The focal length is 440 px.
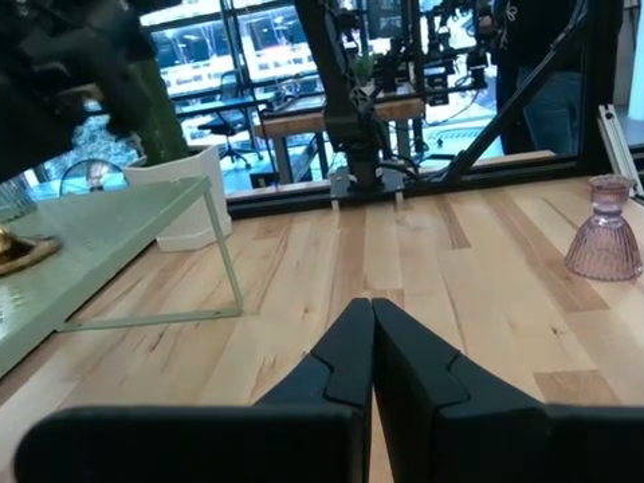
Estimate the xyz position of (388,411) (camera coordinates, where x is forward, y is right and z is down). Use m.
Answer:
(0.085, 0.013, 0.033)

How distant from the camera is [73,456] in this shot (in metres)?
0.036

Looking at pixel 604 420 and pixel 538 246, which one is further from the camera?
pixel 538 246

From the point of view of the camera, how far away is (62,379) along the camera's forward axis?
43.2 cm

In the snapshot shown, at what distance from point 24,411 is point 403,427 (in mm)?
446

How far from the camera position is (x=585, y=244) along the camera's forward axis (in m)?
0.434

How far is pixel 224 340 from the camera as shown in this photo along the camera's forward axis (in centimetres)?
44.6

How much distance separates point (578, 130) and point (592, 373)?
0.501 metres

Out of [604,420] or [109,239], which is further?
[109,239]

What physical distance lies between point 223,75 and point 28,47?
4.416m

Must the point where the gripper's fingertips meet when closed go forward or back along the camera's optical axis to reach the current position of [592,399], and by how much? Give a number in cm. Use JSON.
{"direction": "forward", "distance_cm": 18.5}

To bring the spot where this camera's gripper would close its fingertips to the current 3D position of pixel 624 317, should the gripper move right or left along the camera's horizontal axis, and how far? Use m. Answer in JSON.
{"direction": "right", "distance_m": 0.249}

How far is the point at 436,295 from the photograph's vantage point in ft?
1.486

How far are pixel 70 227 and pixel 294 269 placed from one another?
11.09 inches

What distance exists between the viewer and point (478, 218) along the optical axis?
24.45 inches

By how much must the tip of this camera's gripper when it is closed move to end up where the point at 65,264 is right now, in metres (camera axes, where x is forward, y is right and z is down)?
(0.159, -0.170, -0.006)

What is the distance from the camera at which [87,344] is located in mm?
486

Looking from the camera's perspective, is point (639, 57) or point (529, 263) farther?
point (639, 57)

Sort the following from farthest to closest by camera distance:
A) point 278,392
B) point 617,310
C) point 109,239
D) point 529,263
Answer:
point 529,263 > point 617,310 > point 109,239 > point 278,392

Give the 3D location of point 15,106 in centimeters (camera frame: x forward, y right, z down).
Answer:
(27.6, -19.2, -8.5)

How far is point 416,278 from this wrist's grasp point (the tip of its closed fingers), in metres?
0.397

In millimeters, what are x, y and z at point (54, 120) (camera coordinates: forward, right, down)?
(294, -179, -81)

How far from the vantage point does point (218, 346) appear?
43.7 centimetres

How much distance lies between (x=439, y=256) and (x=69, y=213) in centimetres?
39.8

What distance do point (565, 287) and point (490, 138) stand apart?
0.344m

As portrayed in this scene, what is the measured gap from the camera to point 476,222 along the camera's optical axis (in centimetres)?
60.7

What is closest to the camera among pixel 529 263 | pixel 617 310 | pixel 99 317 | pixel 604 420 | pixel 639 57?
pixel 604 420
